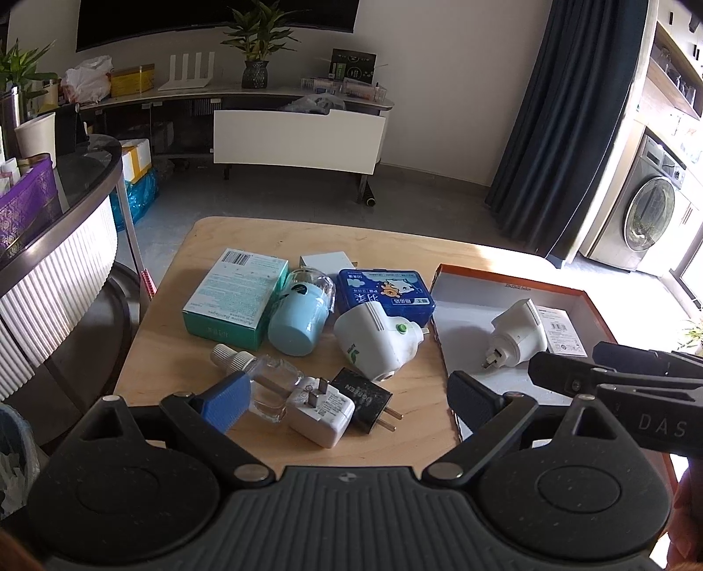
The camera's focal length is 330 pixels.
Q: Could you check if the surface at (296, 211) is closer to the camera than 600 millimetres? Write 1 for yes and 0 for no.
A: 0
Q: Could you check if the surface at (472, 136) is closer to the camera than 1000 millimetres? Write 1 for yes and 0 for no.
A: 0
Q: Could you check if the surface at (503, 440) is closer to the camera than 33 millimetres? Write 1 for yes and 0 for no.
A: 0
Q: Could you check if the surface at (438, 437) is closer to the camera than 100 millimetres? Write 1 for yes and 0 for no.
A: 0
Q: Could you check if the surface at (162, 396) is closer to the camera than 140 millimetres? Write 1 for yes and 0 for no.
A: 0
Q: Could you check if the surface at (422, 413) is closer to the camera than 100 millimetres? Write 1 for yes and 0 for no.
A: 0
